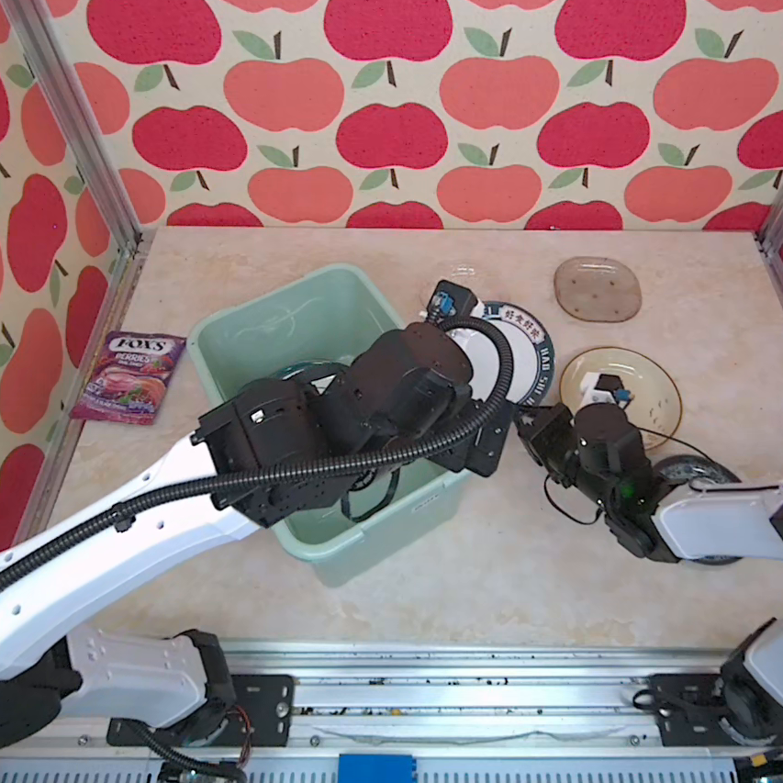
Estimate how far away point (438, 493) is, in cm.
73.0
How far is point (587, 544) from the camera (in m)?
0.878
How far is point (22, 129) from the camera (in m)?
0.951
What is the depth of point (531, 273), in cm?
117.7
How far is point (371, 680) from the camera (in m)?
0.783
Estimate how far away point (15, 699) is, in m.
0.411
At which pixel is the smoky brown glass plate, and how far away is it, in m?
(589, 288), 1.157 m
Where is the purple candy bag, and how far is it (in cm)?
(127, 380), 100.3 cm
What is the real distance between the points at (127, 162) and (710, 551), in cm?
104.4
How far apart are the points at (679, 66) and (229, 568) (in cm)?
96.5
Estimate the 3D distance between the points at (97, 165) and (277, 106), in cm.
32.7
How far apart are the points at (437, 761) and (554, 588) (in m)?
0.234
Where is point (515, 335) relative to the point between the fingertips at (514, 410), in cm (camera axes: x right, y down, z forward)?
0.6, -10.1, 3.0
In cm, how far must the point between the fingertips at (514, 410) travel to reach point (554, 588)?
22.7
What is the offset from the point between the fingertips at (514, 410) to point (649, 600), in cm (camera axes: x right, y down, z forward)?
15.5, 22.2, -8.4
